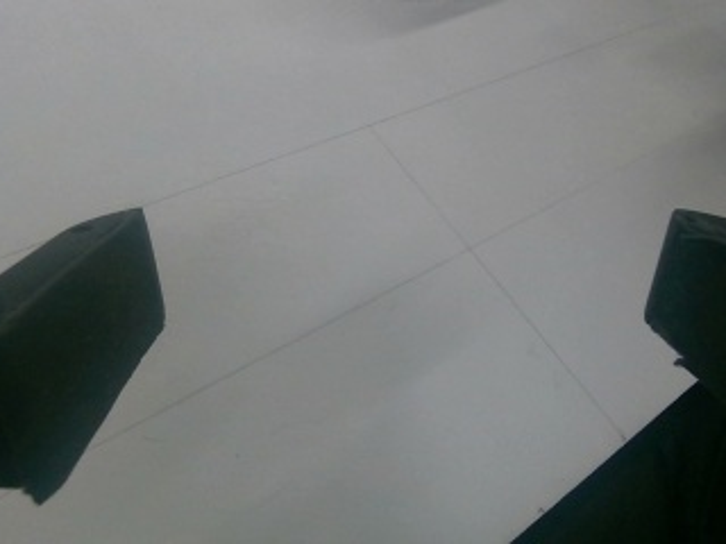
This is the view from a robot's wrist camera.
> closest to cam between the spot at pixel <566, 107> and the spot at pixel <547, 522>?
spot at pixel <547, 522>
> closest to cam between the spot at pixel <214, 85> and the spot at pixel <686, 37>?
spot at pixel <214, 85>
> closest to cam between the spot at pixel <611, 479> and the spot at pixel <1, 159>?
spot at pixel <611, 479>
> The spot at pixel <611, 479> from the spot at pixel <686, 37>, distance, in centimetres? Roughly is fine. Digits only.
35
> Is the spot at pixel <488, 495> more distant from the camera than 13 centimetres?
yep
